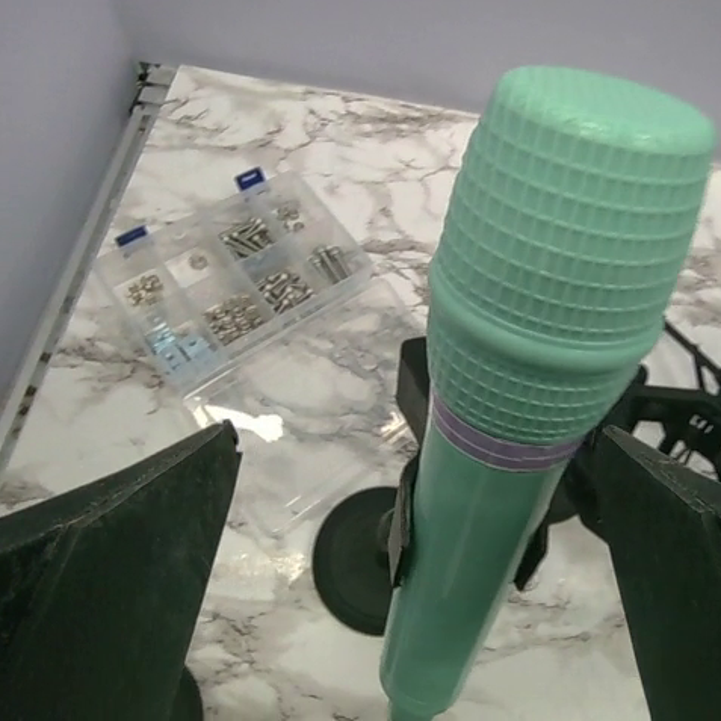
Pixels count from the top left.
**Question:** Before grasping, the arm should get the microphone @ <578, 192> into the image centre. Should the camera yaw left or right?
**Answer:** right

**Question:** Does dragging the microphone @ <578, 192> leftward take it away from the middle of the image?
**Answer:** no

